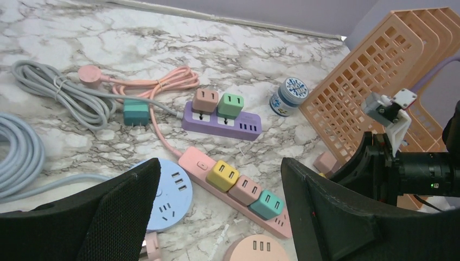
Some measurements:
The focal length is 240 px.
> You're trying to reach the round blue socket hub located at <174, 193>. Move left or right?
Left.
> Could you estimate how far the pink power strip is from the fingertips of the gripper?
25.7 centimetres.
> Question for the scene: gripper goes 6 centimetres ahead in its facing direction — is the yellow plug located at <222, 176> still beyond it? Yes or no?
Yes.
> In gripper-forward terms, how far away is the round blue socket hub located at <174, 193> from the tips?
7.9 centimetres.
